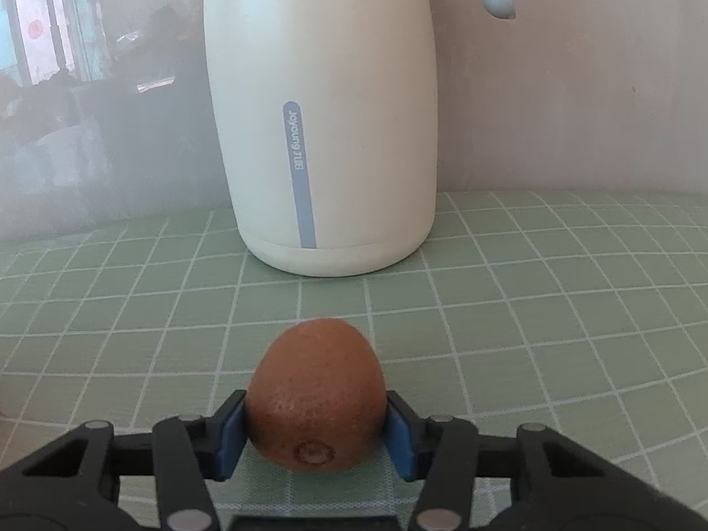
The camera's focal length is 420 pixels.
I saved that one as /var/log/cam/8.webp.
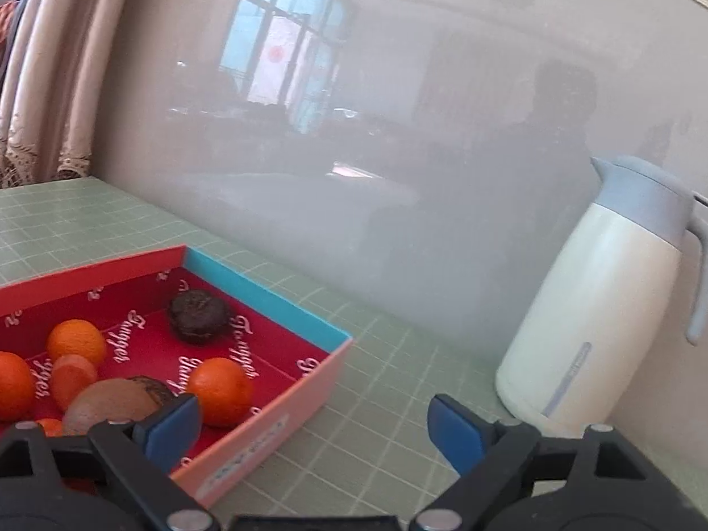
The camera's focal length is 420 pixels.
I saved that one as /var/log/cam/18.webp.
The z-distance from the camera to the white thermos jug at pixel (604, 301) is 11.4 inches.
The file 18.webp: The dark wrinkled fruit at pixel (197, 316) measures 1.9 inches across.
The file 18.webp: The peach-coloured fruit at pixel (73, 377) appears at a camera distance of 8.1 inches.
